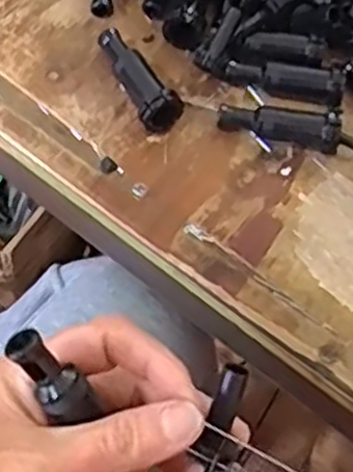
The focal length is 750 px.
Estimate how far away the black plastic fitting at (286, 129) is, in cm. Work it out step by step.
Edge pixels: (217, 120), (341, 135)
Actual size ≈ 6.8 cm
Size in the image = √((341 - 217)² + (135 - 120)²) = 125 px
Depth = focal length × actual size / size in the image = 750 × 6.8 / 125 = 40.8 cm
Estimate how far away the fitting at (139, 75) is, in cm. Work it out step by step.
Edge pixels: (107, 28), (170, 129)
Actual size ≈ 6.5 cm
Size in the image = √((170 - 107)² + (129 - 28)²) = 119 px
Depth = focal length × actual size / size in the image = 750 × 6.5 / 119 = 41.0 cm
